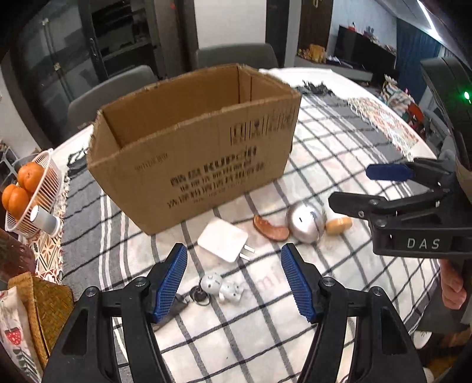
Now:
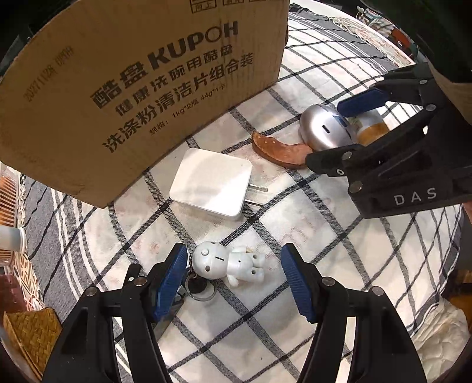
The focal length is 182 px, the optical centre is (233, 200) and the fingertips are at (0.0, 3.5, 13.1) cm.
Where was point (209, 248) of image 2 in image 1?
[213, 275]
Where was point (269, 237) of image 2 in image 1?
[249, 279]
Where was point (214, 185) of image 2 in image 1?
[224, 241]
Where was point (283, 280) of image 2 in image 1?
[252, 306]
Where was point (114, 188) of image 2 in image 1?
[160, 226]
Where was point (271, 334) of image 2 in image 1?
[237, 341]
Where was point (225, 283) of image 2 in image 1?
[216, 299]
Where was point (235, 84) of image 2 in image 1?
[250, 180]
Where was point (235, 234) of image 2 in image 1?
[229, 273]
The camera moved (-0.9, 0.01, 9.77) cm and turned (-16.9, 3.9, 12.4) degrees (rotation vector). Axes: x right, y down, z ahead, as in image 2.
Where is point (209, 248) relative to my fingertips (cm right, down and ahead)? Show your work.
Same point in image 1: (213, 275)
Lens distortion: too large to triangulate
Estimated depth ≈ 11.5 cm
Right of the camera ≈ -1.6 cm
Down from the camera ≈ 3.2 cm
From the fingertips = (right, down, depth) - fingertips = (-1.6, 3.2, 11.5) - (0.0, 3.5, 13.1) = (-1.6, -0.3, -1.6) cm
Is that point where the fingertips would close? yes
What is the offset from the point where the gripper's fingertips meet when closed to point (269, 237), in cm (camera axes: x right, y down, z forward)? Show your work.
Same point in image 1: (249, 279)
Lens distortion: too large to triangulate
Estimated depth ≈ 13.8 cm
Right of the camera = (x - centre x) × depth / focal length = (269 - 233) × 13.8 / 182 = 2.7 cm
Down from the camera = (y - centre y) × depth / focal length = (237 - 200) × 13.8 / 182 = 2.8 cm
From the fingertips = (right, down, depth) - fingertips = (2.7, 2.8, 13.8) - (0.0, 3.5, 13.1) = (2.7, -0.7, 0.7) cm
Is that point where the fingertips would close? maybe
